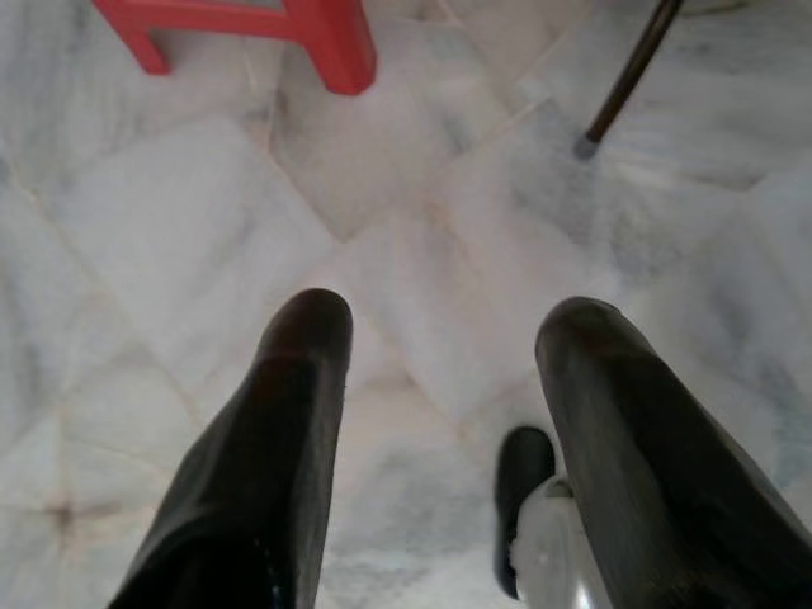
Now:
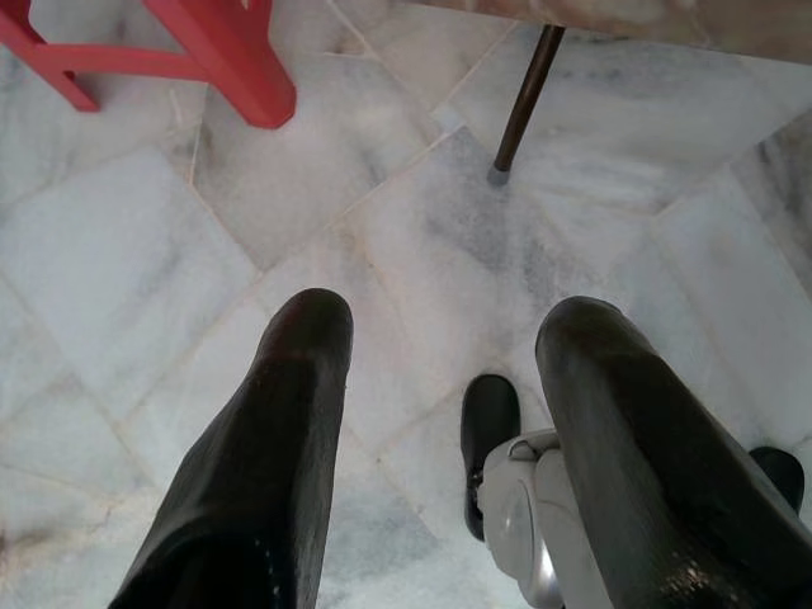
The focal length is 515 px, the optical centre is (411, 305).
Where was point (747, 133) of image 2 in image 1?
out of view
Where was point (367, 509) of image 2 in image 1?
[450, 484]
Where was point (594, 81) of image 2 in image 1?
[683, 55]
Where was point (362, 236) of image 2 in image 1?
[445, 207]
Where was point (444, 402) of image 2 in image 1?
[530, 376]
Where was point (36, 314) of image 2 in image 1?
[101, 281]
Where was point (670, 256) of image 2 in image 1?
[760, 233]
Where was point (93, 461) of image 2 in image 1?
[162, 433]
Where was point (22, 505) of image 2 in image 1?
[88, 477]
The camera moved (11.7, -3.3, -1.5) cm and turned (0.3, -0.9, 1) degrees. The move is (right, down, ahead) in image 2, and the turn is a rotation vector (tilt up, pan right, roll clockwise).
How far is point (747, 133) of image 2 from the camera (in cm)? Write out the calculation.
Same point in image 1: out of view, so can't triangulate
Estimated depth ≈ 65.8 cm
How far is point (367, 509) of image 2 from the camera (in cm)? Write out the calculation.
Same point in image 1: (450, 484)
Lens distortion: small
Corrected for the turn = (450, 484) rotated by (-0.3, 0.9, -1) degrees = (461, 486)
Shift in x = 461 − 367 = 94 px
Pixels from centre = 461 − 411 = 50 px
Depth = (focal length × move right − pixels from centre × move ahead) / shift = (515 × 11.7 − 50 × (-1.5)) / 94 = (6025.5 − (-75)) / 94 = 6100.5 / 94 = 64.9 cm
